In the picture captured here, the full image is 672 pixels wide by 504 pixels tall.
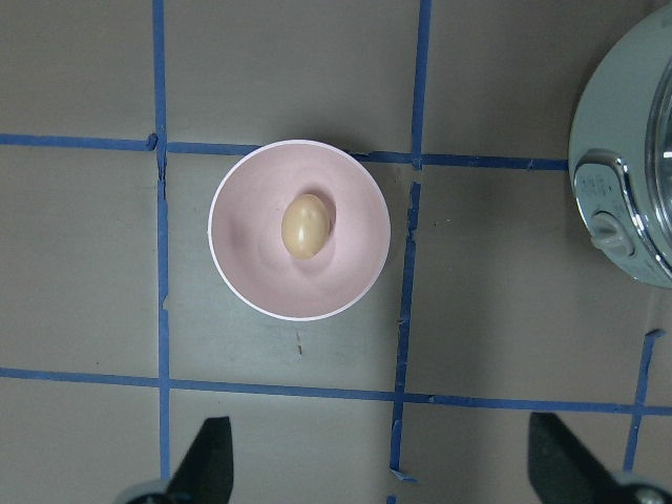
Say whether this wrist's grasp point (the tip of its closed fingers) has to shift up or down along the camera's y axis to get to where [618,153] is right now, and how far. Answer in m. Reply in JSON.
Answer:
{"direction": "up", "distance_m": 0.127}

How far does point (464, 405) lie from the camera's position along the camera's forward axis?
49.2 cm

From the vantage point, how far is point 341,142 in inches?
17.72

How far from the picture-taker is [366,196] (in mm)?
414

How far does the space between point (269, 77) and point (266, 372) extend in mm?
286

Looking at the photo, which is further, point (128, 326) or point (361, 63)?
point (128, 326)

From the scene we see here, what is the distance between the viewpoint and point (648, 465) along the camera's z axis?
497mm

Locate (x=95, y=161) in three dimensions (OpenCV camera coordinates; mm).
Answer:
(-232, -85, 459)

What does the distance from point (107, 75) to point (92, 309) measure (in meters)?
0.226

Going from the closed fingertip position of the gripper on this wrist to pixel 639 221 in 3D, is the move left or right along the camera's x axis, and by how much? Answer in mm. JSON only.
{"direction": "right", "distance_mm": 191}

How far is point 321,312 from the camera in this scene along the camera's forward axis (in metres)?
0.414

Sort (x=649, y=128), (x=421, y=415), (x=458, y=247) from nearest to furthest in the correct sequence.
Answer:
(x=649, y=128) → (x=458, y=247) → (x=421, y=415)

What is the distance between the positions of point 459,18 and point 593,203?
0.649 feet

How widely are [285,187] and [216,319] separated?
0.150 metres

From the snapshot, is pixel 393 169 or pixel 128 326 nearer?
pixel 393 169

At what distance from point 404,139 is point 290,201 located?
0.396 feet

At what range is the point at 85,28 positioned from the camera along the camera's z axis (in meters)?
0.438

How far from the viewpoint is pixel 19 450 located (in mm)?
518

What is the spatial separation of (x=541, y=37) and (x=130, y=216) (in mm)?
412

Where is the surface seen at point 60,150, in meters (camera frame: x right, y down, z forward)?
(-0.265, -0.095, 0.458)

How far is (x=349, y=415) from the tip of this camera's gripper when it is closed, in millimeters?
355

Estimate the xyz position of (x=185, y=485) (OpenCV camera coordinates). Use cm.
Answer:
(-3.6, 5.4, 11.1)

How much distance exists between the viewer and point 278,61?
0.438m

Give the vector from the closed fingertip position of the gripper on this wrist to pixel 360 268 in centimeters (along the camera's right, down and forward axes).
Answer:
(0.6, -4.3, 27.0)

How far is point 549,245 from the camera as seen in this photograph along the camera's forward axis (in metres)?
0.460

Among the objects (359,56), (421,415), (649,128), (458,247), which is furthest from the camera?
(421,415)

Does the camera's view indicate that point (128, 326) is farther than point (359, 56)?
Yes
